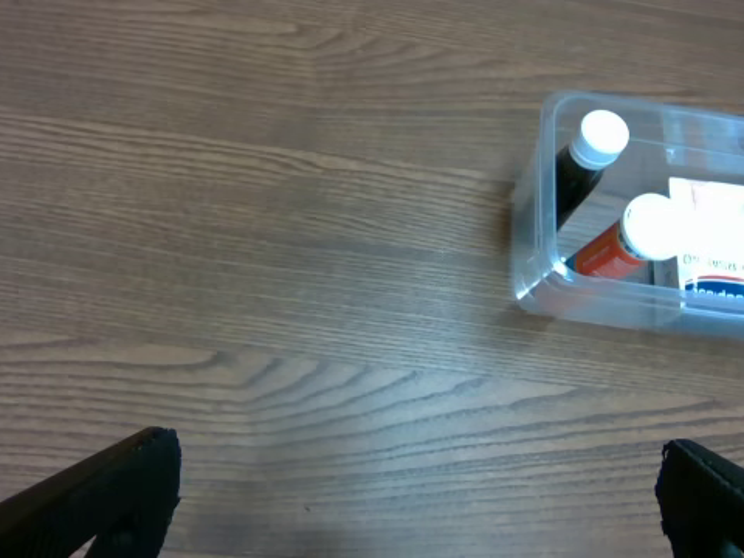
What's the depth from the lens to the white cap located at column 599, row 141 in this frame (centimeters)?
29.0
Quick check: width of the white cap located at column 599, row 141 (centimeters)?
2.6
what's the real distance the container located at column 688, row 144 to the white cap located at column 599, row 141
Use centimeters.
10.9
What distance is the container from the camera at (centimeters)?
35.3
